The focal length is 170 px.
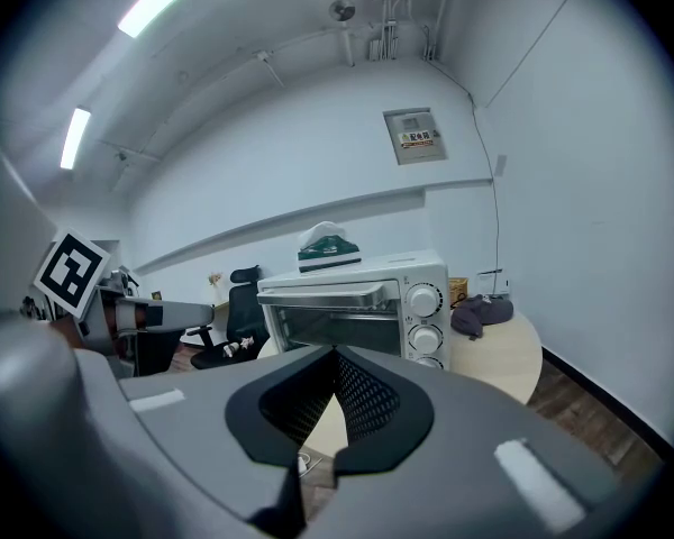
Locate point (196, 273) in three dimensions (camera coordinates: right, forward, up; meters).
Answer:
(-1.748, 1.758, -0.061)

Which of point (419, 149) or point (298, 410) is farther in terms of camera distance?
point (419, 149)

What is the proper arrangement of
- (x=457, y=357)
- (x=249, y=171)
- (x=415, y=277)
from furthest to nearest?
(x=249, y=171) → (x=457, y=357) → (x=415, y=277)

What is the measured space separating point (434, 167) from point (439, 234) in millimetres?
540

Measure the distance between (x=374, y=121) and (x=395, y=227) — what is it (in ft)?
3.081

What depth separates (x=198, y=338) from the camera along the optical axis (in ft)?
6.359

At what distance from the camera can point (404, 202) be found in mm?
1312

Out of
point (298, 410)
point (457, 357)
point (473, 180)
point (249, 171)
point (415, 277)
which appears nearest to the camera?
point (298, 410)

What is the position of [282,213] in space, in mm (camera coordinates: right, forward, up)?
(-465, 1367, 472)

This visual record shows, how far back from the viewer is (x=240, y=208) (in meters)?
1.431

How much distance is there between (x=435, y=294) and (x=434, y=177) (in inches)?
53.11

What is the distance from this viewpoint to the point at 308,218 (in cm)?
146.1

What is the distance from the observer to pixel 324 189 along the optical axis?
128.3 centimetres

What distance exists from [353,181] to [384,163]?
294mm

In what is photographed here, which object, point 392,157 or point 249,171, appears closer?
point 392,157

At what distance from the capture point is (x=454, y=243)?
1.202 metres

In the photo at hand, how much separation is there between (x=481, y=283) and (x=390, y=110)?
1.667 meters

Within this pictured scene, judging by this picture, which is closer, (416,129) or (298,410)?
(298,410)

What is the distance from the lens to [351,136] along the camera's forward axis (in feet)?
3.896

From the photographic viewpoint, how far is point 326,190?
1.282 m

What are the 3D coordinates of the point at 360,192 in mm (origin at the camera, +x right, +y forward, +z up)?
(179, 1242, 599)

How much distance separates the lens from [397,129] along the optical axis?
1.133 m

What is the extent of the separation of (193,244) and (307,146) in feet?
5.409
